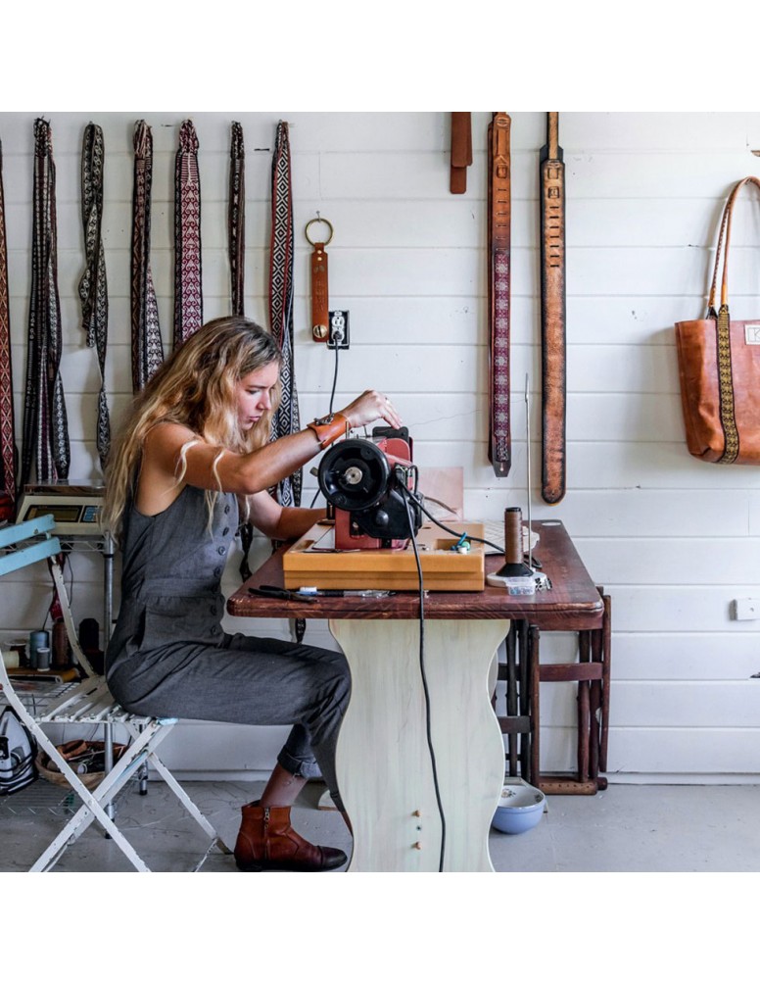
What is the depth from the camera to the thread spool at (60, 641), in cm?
350.6
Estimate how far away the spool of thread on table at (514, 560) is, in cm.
240.0
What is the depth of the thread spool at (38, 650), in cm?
342.6
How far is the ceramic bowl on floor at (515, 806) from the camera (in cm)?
317.0
